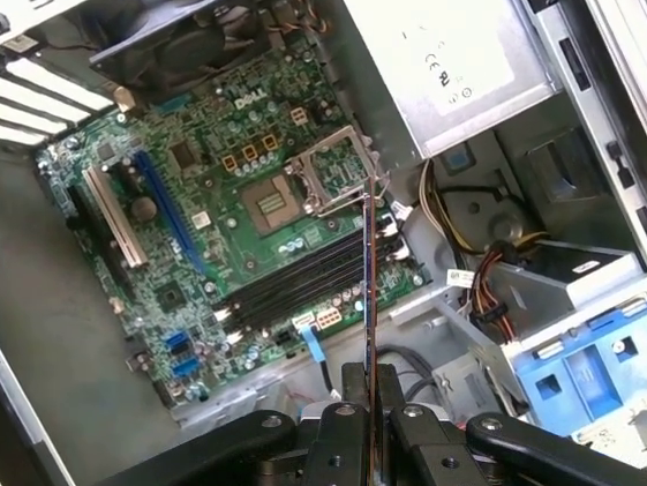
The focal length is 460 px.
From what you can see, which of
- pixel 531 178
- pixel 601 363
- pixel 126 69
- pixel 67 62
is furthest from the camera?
pixel 531 178

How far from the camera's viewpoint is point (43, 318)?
1.018ft

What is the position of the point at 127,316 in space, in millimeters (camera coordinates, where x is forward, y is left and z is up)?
(387, 165, -62)

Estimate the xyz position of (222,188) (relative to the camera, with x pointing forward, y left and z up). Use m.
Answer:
(0.378, 0.084, 0.045)

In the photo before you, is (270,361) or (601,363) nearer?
(601,363)

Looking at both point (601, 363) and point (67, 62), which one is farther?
point (67, 62)

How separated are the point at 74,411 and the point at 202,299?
0.403ft

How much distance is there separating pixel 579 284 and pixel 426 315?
0.172 m

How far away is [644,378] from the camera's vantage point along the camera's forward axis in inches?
8.90

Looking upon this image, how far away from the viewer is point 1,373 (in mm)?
232

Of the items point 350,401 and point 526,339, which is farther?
point 526,339

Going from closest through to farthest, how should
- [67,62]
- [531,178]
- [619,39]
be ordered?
1. [619,39]
2. [67,62]
3. [531,178]

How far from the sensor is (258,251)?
381mm

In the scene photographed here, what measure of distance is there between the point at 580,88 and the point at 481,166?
16.4 cm

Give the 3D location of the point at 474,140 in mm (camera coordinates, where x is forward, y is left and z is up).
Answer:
(380, -128, 87)

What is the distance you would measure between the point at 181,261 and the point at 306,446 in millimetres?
296

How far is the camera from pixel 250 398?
14.93 inches

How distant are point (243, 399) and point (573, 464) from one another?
1.076ft

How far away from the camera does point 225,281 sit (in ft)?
1.259

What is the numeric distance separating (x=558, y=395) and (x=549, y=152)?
0.126 meters

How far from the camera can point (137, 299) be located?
386mm

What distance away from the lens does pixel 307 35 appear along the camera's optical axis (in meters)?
0.371

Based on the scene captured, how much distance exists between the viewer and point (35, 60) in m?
0.269
